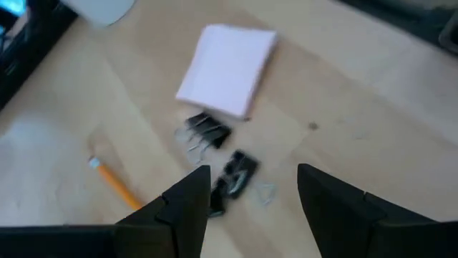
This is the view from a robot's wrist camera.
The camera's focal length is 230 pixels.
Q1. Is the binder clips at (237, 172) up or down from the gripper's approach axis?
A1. Down.

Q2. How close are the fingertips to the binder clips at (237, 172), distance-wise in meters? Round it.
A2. ~0.06 metres.

